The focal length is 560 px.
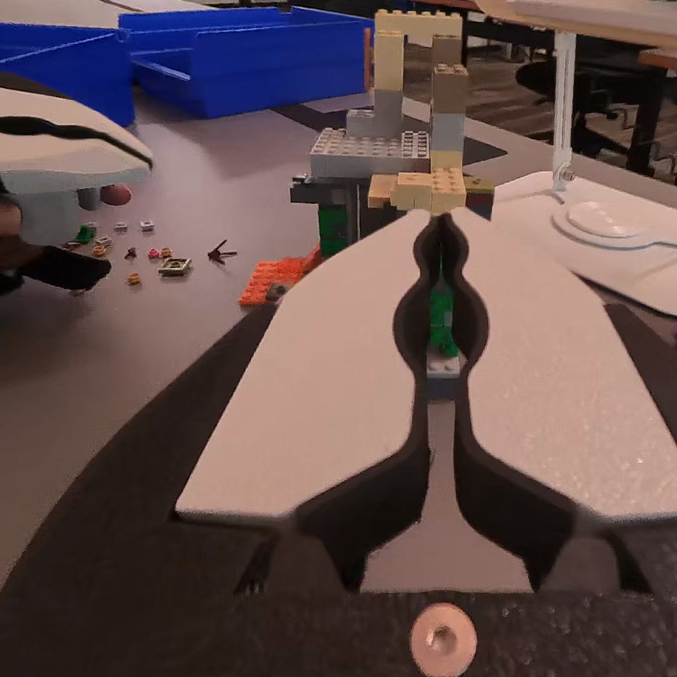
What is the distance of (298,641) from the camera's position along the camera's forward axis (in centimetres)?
5.6

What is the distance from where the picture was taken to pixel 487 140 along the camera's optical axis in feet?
2.000

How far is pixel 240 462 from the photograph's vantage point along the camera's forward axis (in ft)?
0.250

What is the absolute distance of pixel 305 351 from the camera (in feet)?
0.294

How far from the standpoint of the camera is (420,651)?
5.5 cm

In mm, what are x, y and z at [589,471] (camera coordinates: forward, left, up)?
(67, -31, -16)

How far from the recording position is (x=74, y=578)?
0.069 metres

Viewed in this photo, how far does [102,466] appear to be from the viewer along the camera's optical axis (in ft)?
0.260

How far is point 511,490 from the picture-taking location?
69 millimetres

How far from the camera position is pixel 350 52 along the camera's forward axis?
0.749 m

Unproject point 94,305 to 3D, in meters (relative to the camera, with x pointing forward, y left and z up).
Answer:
(0.367, 0.139, 0.026)

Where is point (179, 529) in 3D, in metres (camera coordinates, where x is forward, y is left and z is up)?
(0.071, 0.016, -0.020)
